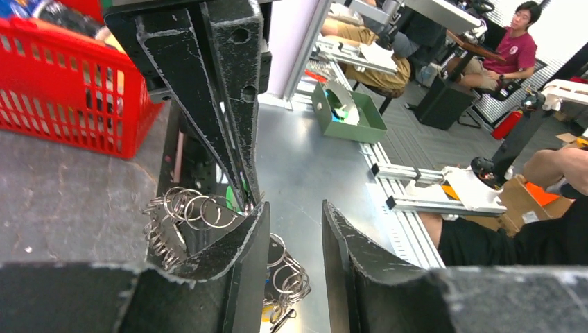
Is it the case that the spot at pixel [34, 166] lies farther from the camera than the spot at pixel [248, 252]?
Yes

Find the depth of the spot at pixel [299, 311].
The camera is 0.494 metres from the spot at pixel [299, 311].

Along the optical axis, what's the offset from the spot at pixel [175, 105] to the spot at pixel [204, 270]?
Close to -0.663 metres.

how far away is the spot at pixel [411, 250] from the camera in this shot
The depth is 0.683 metres.

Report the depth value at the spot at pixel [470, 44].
Roughly 2.718 metres.

